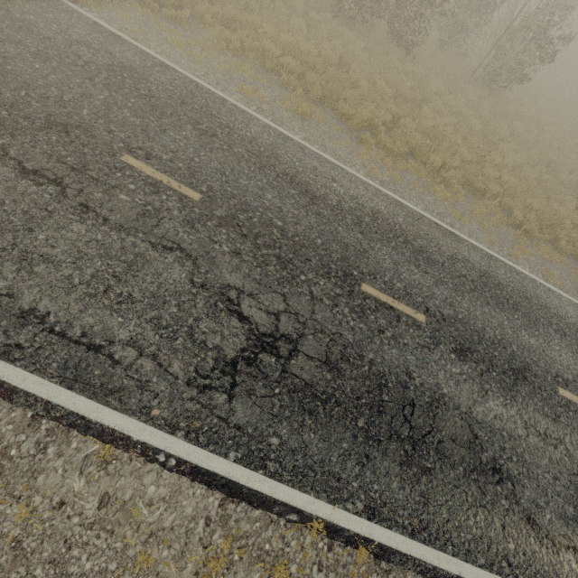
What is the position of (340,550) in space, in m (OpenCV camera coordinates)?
(0.65, 3.33, 3.68)

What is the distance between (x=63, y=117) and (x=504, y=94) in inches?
875

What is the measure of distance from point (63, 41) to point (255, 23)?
6761mm

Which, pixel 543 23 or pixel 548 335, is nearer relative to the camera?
pixel 548 335

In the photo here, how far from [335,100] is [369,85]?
315 cm

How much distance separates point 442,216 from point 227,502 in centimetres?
876

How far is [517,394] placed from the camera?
5.77 metres

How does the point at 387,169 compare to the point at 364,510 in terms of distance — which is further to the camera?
the point at 387,169

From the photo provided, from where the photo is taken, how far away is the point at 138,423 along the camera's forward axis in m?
3.48

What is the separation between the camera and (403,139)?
9.27 metres

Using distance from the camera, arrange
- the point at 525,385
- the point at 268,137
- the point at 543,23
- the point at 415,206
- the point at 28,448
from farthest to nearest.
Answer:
the point at 543,23, the point at 415,206, the point at 268,137, the point at 525,385, the point at 28,448

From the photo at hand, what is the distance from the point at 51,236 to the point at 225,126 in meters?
4.38

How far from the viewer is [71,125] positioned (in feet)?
16.7

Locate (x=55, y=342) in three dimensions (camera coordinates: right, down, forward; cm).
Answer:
(-287, 66, 355)

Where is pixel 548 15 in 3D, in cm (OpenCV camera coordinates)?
(1294, -1362, 1441)

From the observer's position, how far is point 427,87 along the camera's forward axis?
493 inches

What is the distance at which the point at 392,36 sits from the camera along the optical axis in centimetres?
1427

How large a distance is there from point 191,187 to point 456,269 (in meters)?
6.38

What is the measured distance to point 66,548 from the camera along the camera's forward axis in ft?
9.56

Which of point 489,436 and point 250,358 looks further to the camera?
point 489,436

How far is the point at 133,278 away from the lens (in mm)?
4207

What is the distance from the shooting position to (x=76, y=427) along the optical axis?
3.33 metres

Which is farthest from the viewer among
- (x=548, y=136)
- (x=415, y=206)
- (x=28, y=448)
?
(x=548, y=136)
